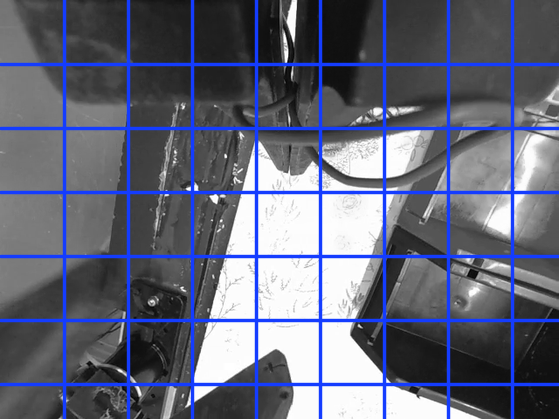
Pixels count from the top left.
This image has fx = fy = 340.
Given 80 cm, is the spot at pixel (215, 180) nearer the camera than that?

yes

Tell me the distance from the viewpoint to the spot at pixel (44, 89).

37.6 cm

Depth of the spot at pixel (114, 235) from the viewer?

40.0 cm

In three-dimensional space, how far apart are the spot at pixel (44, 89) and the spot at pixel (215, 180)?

21.9 cm

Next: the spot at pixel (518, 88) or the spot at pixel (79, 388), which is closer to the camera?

the spot at pixel (518, 88)

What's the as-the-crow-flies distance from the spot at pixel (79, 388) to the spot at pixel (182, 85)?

37.4 cm

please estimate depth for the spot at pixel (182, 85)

3.3 cm

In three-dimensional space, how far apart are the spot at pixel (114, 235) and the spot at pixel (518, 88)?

43.2 cm

